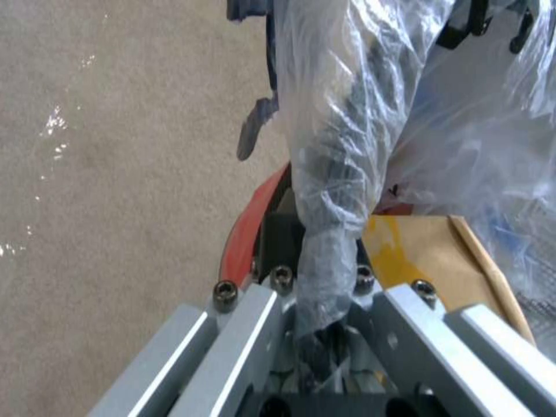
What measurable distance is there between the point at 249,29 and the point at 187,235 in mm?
445

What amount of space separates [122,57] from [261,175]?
30.4 centimetres

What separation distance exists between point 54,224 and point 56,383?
0.509 feet

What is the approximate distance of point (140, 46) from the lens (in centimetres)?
54.1

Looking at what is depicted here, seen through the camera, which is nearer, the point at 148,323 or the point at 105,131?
the point at 148,323

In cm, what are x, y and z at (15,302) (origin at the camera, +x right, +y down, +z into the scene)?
(-32.0, 8.7, 34.1)

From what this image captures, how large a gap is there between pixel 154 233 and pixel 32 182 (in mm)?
166

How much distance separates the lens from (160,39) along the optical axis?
1.867 ft

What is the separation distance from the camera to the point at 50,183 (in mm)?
399

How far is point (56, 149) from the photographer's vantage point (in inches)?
16.38

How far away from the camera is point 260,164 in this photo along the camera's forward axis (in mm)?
583

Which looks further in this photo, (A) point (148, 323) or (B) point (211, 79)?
(B) point (211, 79)

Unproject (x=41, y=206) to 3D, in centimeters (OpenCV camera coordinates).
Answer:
(-32.5, -0.1, 38.5)

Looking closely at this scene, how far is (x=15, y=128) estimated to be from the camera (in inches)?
15.78

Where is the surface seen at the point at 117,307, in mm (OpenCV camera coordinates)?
(-221, 103, 387)

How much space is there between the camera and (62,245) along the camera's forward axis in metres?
0.381

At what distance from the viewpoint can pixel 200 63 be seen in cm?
59.6

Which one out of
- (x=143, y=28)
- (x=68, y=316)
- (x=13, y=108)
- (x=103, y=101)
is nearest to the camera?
(x=68, y=316)

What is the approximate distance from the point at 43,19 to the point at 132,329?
1.378 feet

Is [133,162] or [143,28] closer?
[133,162]

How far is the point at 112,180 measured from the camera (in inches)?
17.27

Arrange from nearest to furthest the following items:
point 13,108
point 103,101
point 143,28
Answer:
1. point 13,108
2. point 103,101
3. point 143,28

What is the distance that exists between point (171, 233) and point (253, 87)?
32.5 centimetres
